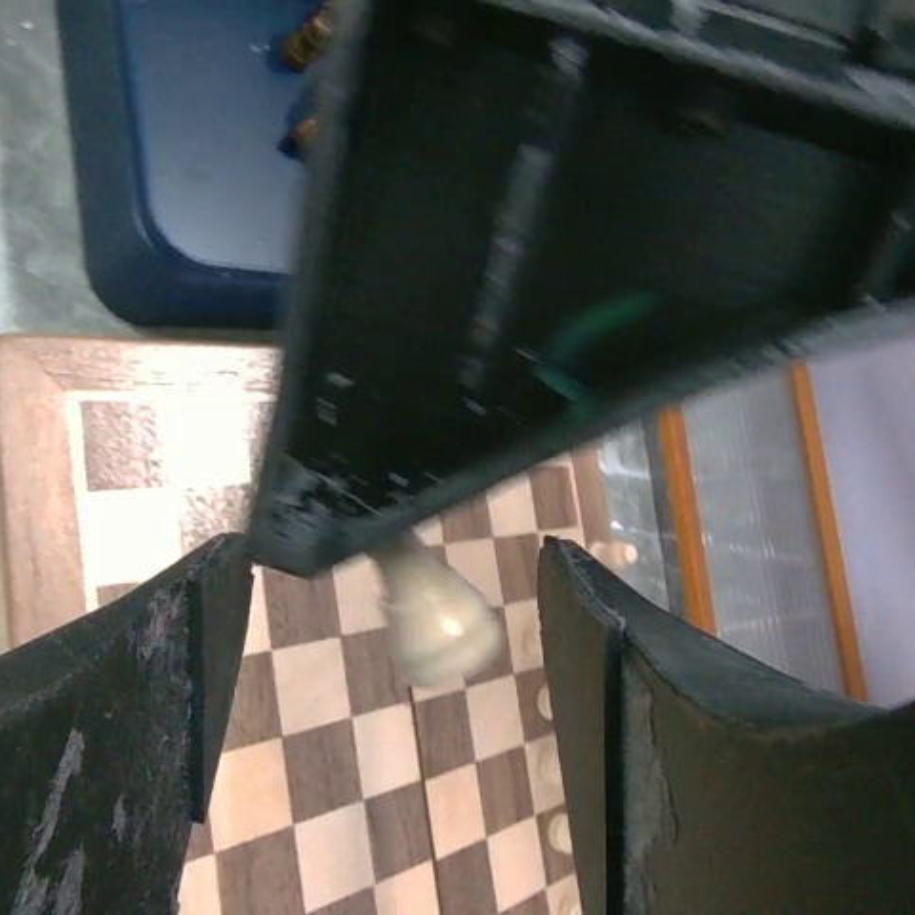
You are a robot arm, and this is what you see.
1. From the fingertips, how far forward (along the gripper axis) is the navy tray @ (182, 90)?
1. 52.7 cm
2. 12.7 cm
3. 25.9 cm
3.
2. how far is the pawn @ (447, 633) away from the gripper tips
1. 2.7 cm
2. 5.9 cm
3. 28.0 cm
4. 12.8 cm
1.
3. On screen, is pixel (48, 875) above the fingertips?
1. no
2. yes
1.
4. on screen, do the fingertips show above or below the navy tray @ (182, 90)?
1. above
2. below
2.
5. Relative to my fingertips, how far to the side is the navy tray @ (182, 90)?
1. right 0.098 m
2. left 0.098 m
2.
